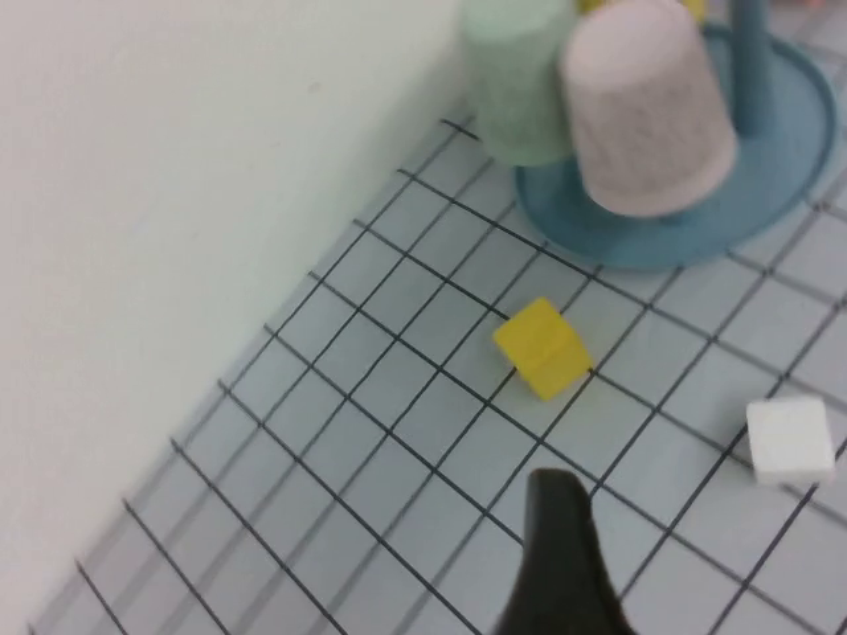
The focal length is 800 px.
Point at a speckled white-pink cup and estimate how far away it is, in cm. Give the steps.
Pixel: (645, 111)
Edges: (569, 125), (719, 86)
Apparent size = √((719 − 569)² + (125 − 86)²) = 155 px
Actual size ≈ 7.3 cm
Distance from the camera = focal length × actual size / apparent size = 800 × 7.3 / 155 = 37.7 cm
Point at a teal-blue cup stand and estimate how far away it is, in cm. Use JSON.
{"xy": [781, 159], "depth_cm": 48.7}
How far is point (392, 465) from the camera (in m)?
0.515
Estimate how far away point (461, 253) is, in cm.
57.6
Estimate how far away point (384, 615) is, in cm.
46.9
